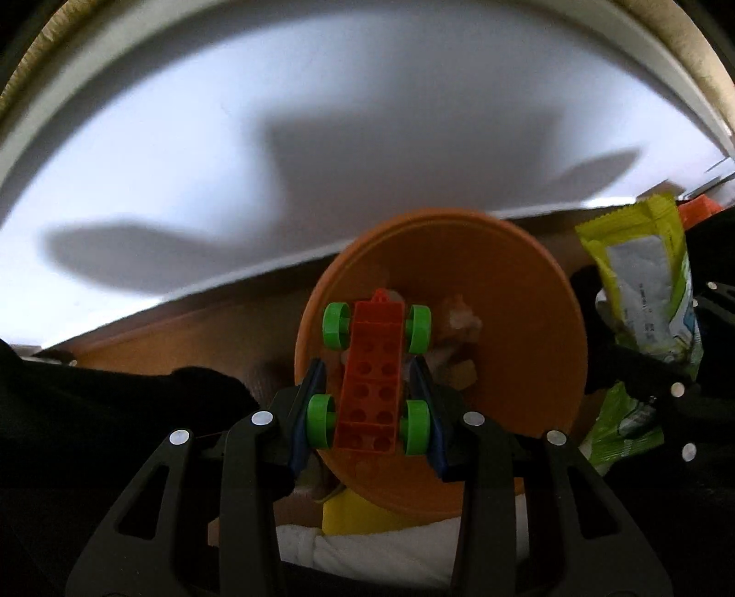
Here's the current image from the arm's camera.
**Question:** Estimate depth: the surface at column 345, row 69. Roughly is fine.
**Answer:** It's roughly 11 centimeters from the lens.

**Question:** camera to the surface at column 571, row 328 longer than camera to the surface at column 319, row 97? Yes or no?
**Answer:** Yes.

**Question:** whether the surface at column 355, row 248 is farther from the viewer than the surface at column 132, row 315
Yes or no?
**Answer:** No.

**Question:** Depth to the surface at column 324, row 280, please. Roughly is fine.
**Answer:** Roughly 19 centimeters from the viewpoint.

